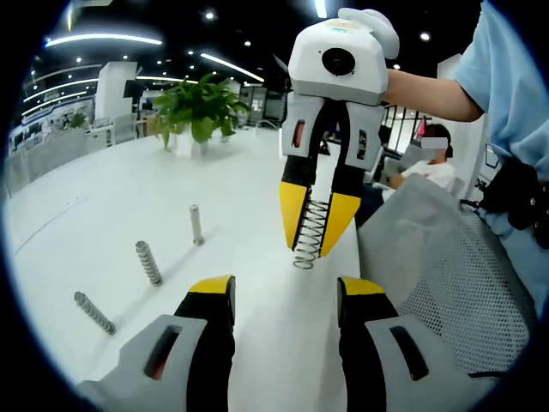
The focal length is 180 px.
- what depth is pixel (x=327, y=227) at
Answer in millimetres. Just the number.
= 124
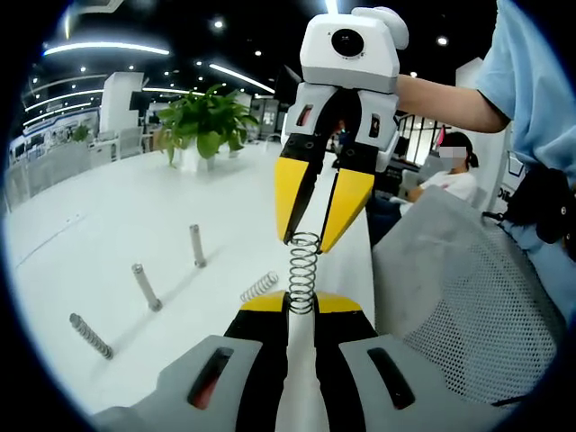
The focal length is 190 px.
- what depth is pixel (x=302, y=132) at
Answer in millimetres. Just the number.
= 123
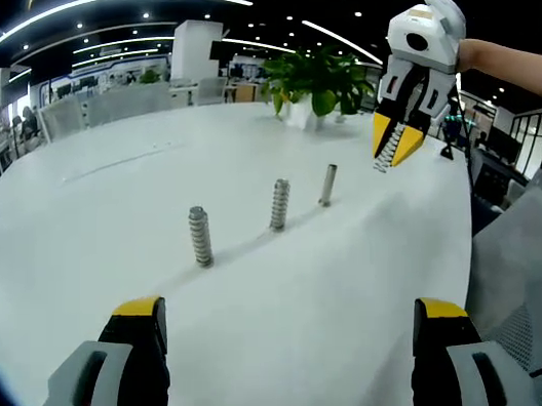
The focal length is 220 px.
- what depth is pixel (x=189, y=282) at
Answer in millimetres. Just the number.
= 170
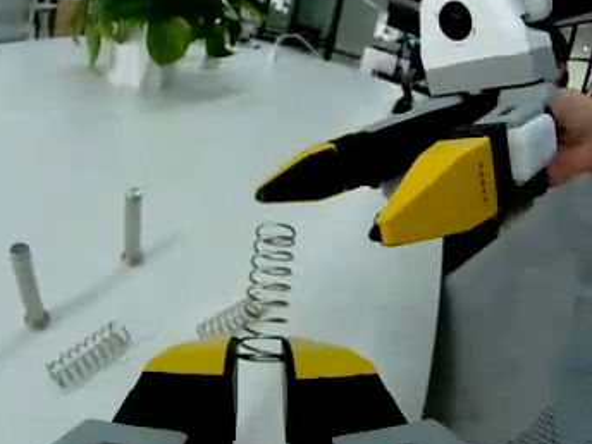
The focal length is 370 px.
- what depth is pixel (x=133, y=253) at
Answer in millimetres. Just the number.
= 242
